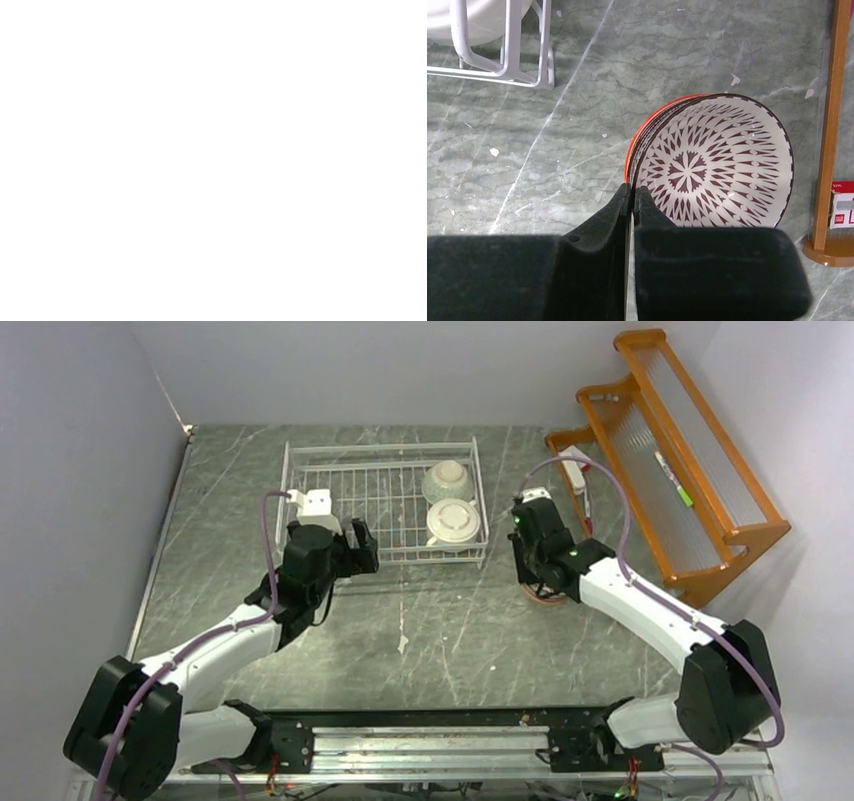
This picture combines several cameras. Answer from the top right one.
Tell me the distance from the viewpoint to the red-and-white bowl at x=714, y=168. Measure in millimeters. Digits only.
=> 199
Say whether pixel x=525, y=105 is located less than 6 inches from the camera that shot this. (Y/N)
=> N
